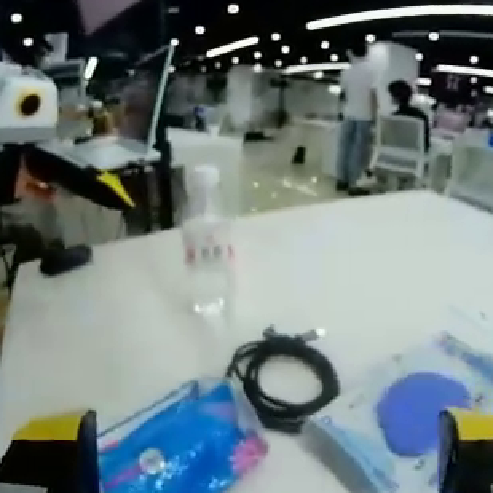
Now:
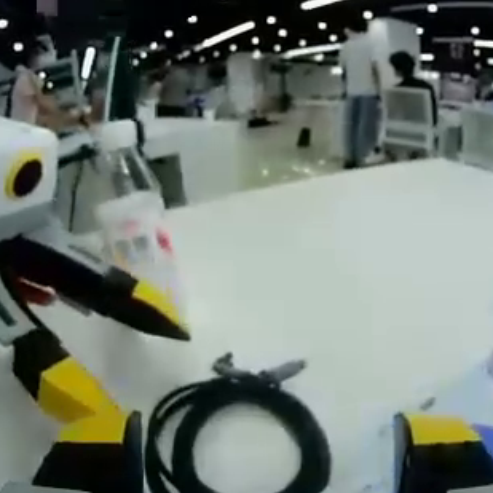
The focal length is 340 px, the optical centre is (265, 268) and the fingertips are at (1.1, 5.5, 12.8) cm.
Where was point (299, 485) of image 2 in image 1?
[322, 397]
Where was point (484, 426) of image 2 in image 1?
[434, 374]
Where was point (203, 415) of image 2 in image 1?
[262, 360]
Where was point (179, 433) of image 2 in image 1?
[249, 369]
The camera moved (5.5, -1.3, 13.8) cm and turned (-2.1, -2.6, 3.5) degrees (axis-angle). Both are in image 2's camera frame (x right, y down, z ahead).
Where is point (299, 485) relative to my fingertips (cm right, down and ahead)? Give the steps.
Same point in image 1: (322, 397)
Lens distortion: too large to triangulate
Estimated depth ≈ 14.9 cm
Right of the camera ≈ 1.7 cm
Down from the camera ≈ 11.3 cm
Offset = (right, down, depth) − fingertips = (1.7, 11.3, 14.9) − (1.1, 5.5, 12.8) = (0.6, 5.8, 2.1) cm
Between the fingers? no
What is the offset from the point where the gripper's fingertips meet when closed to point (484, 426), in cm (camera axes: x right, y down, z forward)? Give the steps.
Same point in image 1: (434, 374)
Lens distortion: too large to triangulate
Estimated depth ≈ 15.9 cm
Right of the camera ≈ 13.4 cm
Down from the camera ≈ 9.7 cm
Offset = (right, down, depth) − fingertips = (13.4, 9.7, 15.9) − (1.1, 5.5, 12.8) = (12.3, 4.2, 3.1) cm
Between the fingers? no
